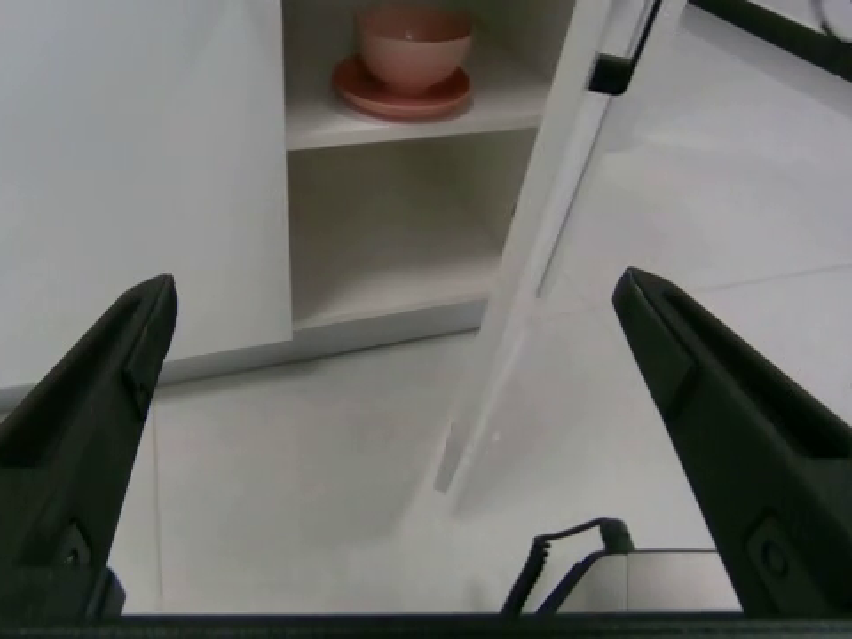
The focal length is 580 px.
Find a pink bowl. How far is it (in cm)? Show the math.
Pixel: (414, 36)
Endpoints: (361, 50), (467, 50)
Size in pixels = 467 - 361 = 106 px
Physical size: about 10.7 cm
Depth = focal length * physical size / size in pixels = 580 * 10.7 / 106 = 58.5 cm
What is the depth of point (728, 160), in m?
1.390
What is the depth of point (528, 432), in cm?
81.4
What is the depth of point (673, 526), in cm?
72.6
